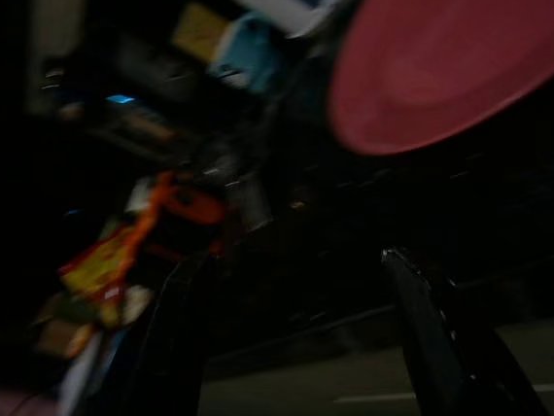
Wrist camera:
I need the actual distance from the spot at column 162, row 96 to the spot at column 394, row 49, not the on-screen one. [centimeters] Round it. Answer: Around 61 centimeters, point to point.
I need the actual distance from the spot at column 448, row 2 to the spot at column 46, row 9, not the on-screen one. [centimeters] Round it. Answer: Around 84 centimeters, point to point.
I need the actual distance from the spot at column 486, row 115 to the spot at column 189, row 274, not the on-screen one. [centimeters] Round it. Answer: Around 16 centimeters, point to point.
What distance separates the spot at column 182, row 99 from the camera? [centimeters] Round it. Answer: Estimated at 81 centimeters.
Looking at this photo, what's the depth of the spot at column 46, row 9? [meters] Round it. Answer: 0.80 meters or so.
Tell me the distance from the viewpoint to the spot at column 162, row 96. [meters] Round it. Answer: That's 0.81 meters.
